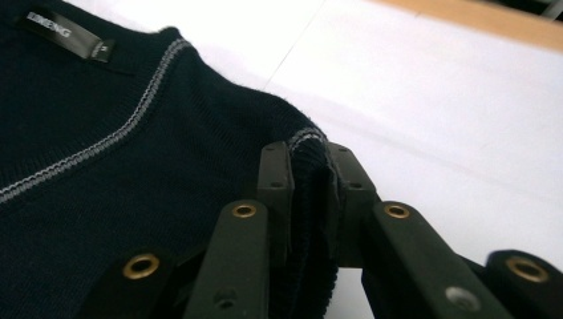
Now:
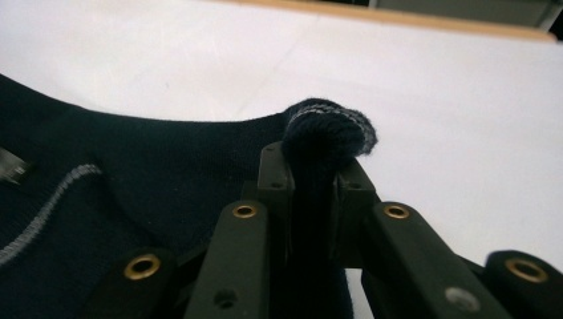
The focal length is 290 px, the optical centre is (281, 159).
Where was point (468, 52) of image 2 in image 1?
[534, 81]
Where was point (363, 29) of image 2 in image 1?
[390, 23]
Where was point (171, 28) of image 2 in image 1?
out of view
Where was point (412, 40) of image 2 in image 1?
[457, 50]
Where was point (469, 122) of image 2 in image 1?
[541, 225]
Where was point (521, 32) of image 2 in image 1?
out of view
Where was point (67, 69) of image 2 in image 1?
out of view
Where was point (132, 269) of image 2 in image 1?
on the gripper
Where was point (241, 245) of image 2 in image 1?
on the gripper
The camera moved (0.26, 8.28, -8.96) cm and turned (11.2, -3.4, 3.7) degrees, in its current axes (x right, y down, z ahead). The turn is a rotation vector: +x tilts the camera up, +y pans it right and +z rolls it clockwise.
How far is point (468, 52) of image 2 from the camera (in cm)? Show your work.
Same point in image 1: (534, 81)
Lens distortion: small
Without the rotation = (534, 81) rotated by (-11.2, 3.4, -3.7) degrees = (551, 120)
Disparity in x = 551 - 468 = 83 px
Pixels from centre = 551 - 281 = 270 px
Depth = (focal length · move right - pixels from centre · move ahead) / disparity = (290 · 0.26 - 270 · (-8.96)) / 83 = (75.4 - (-2419.2)) / 83 = 2494.6 / 83 = 30.1 cm
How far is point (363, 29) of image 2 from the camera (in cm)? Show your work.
Same point in image 1: (390, 23)
Lens distortion: small
Without the rotation = (390, 23) rotated by (-11.2, 3.4, -3.7) degrees = (395, 78)
Disparity in y = 78 - 29 = 49 px
Pixels from centre = 78 - 159 = -81 px
Depth = (focal length · move down - pixels from centre · move ahead) / disparity = (290 · 8.28 - (-81) · (-8.96)) / 49 = (2401.2 - 725.76) / 49 = 1675.44 / 49 = 34.2 cm
